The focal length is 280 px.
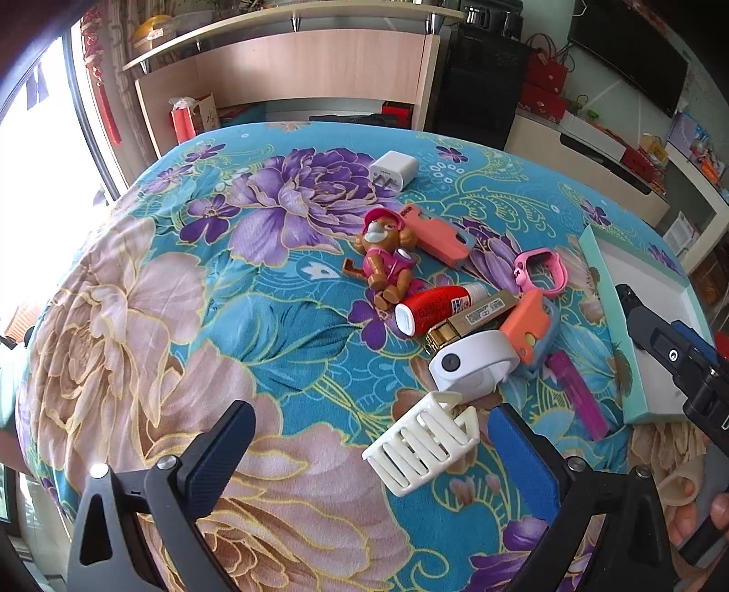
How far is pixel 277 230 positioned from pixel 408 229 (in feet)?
0.381

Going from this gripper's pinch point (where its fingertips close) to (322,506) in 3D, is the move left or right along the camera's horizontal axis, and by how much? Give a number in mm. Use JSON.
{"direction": "left", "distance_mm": 26}

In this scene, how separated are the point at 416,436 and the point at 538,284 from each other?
0.195 m

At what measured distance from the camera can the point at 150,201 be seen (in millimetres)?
243

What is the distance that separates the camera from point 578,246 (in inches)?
10.29

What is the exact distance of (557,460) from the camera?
0.210ft

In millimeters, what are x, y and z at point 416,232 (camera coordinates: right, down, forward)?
(38, -73, 220)

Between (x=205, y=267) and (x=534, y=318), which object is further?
(x=205, y=267)

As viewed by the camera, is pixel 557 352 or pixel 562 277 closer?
pixel 557 352

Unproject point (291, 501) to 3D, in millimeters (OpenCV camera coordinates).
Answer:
(-43, 99, 127)

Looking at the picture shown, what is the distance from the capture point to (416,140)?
0.336 metres

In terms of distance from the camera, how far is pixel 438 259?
0.228 m

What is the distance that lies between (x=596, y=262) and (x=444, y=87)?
3.704 feet

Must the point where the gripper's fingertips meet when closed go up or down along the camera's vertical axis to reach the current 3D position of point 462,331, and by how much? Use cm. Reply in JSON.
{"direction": "up", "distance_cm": 2.8}

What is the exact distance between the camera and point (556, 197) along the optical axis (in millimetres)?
305

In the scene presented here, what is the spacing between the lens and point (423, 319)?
0.170 m

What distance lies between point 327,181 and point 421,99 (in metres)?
0.784

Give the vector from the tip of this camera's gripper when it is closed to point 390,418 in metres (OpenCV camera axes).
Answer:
(0.012, 0.021, 0.025)

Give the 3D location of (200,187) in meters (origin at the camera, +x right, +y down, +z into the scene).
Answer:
(-0.203, -0.160, 0.262)

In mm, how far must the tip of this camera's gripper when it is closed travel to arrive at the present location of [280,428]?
60

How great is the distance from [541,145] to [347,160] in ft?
4.105

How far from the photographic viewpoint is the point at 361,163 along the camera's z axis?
0.981ft

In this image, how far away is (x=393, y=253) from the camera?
0.626ft

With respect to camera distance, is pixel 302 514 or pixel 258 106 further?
pixel 258 106

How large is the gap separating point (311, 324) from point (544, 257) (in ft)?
0.734

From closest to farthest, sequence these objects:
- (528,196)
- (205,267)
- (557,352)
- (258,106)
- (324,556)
(324,556) < (557,352) < (205,267) < (528,196) < (258,106)

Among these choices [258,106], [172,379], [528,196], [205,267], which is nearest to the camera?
[172,379]
